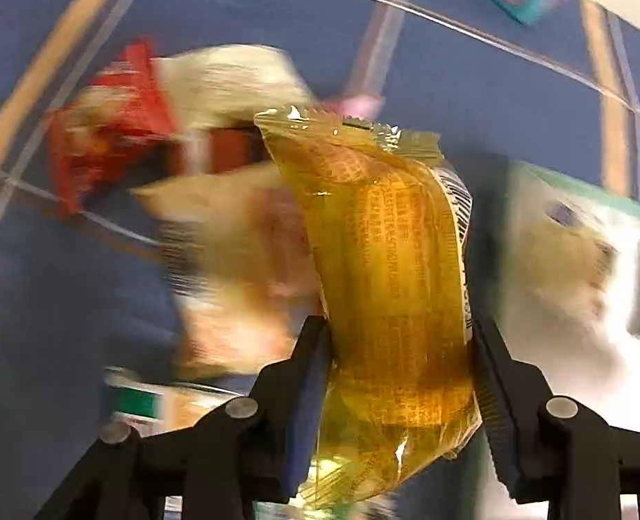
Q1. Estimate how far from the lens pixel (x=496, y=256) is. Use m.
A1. about 0.232 m

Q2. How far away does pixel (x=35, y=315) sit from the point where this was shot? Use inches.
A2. about 7.5 in

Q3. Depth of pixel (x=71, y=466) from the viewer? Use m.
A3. about 0.174 m

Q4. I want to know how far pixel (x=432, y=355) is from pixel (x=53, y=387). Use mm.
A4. about 192 mm

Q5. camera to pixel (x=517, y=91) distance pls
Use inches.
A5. about 10.6 in

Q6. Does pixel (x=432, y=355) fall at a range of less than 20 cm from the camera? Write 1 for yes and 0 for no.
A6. 1

